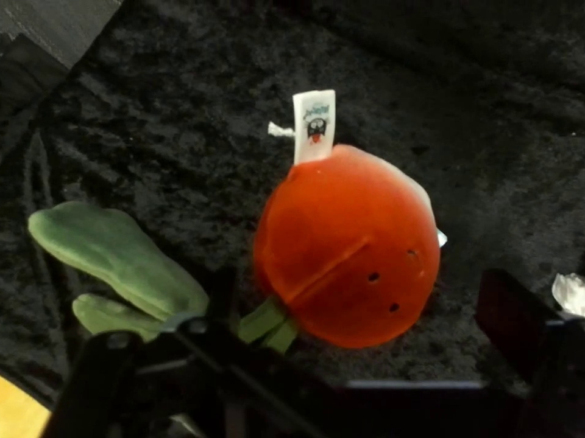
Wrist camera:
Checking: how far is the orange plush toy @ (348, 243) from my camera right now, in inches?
5.8

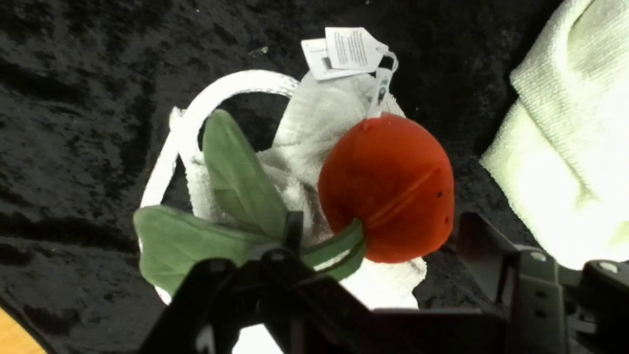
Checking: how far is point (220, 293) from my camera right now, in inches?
3.9

